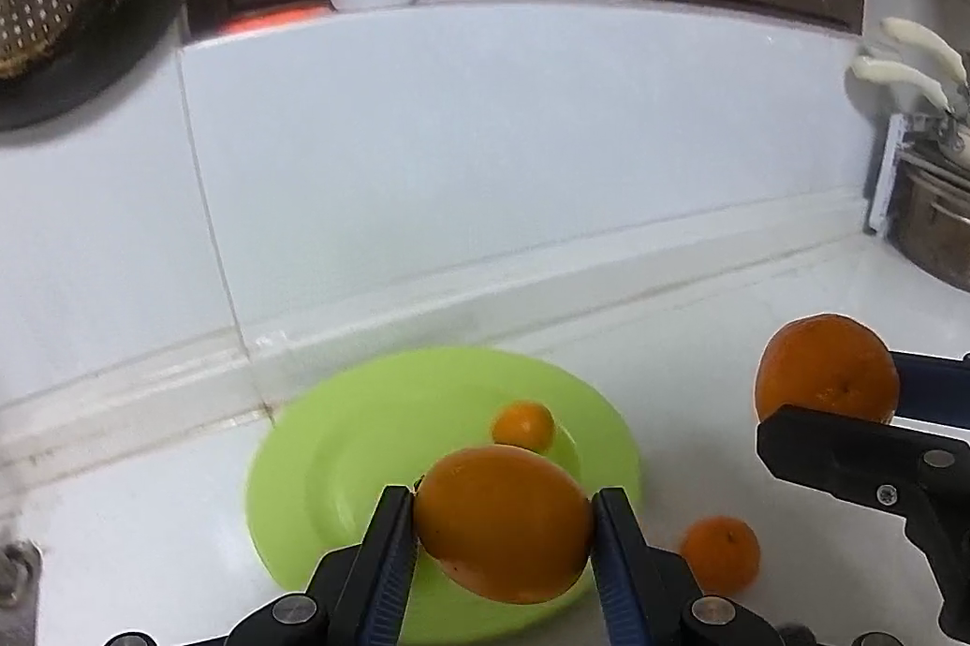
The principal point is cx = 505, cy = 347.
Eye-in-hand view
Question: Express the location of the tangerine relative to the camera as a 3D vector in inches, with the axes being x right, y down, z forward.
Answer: 4.0, 3.5, 9.6

